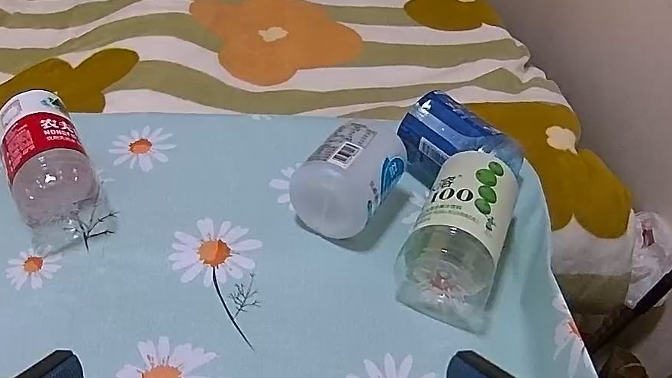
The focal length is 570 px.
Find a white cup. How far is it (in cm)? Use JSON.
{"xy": [348, 188], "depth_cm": 36.1}
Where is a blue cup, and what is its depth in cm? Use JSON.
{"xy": [451, 138], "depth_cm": 39.3}
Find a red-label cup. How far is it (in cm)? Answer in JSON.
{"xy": [45, 169], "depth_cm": 35.7}
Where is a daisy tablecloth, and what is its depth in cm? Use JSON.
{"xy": [175, 302], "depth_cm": 35.6}
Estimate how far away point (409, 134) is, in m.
0.414
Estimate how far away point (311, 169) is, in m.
0.370
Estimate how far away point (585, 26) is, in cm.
89.0
